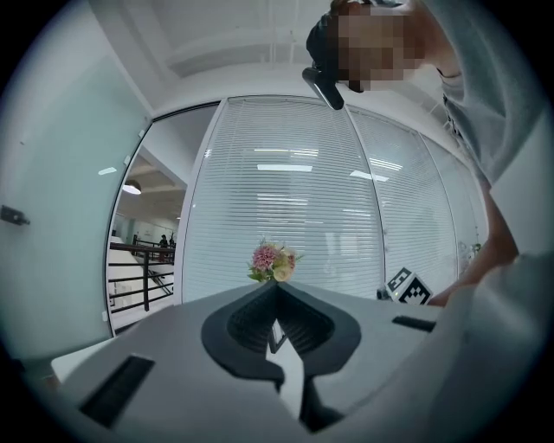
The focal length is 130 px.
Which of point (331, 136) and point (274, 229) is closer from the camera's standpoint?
point (274, 229)

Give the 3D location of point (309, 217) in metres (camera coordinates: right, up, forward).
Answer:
(0.173, 0.010, 0.680)

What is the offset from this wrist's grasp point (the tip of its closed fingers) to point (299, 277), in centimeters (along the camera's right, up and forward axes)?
(10.4, -22.9, 48.8)

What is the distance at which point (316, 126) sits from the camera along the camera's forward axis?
877mm

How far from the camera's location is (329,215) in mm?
685

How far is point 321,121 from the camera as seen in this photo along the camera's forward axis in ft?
2.95

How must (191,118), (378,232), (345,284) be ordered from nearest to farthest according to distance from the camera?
(345,284) < (378,232) < (191,118)

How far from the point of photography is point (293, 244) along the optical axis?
25.21 inches

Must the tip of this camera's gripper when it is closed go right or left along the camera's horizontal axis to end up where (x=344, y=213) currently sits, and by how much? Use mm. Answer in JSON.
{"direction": "right", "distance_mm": 373}

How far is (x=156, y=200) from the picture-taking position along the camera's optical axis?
9.946 feet

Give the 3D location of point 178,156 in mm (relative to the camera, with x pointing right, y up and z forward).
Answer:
(-1620, 1049, 1730)

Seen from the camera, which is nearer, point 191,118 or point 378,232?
point 378,232

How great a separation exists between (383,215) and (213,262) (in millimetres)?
1018

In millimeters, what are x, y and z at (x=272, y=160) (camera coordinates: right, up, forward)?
(-29, 368, 770)

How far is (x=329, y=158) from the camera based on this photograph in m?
0.79

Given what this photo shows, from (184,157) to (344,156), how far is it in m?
2.35

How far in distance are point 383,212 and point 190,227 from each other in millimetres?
1146

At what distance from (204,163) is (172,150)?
1574mm

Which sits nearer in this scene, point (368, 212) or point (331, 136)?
point (368, 212)

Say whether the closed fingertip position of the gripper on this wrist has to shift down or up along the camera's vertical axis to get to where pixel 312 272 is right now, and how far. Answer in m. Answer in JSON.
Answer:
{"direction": "down", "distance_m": 0.207}

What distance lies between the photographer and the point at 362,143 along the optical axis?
32.97 inches

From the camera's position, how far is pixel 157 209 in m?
2.96

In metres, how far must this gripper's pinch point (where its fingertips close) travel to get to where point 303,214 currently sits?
0.59

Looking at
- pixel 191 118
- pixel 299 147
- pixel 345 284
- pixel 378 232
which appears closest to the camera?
pixel 345 284

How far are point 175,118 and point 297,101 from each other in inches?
51.76

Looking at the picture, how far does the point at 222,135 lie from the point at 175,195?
3424 millimetres

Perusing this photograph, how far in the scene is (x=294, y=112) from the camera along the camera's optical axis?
0.92 m
